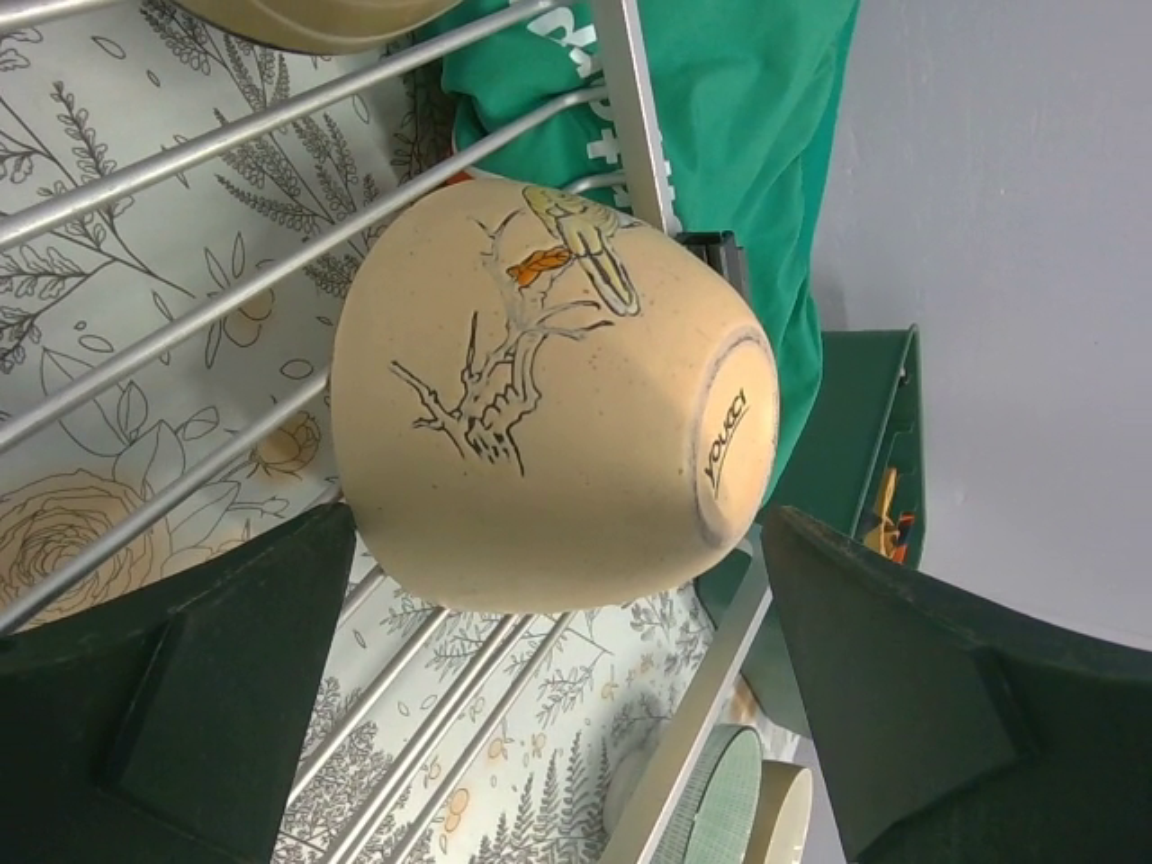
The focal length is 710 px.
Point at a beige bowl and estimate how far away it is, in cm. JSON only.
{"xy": [553, 387], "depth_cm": 12.3}
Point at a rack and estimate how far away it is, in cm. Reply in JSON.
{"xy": [625, 89], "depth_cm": 17.0}
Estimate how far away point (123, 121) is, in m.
0.14
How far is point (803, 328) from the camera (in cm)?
33.1
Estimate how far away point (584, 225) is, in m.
0.13
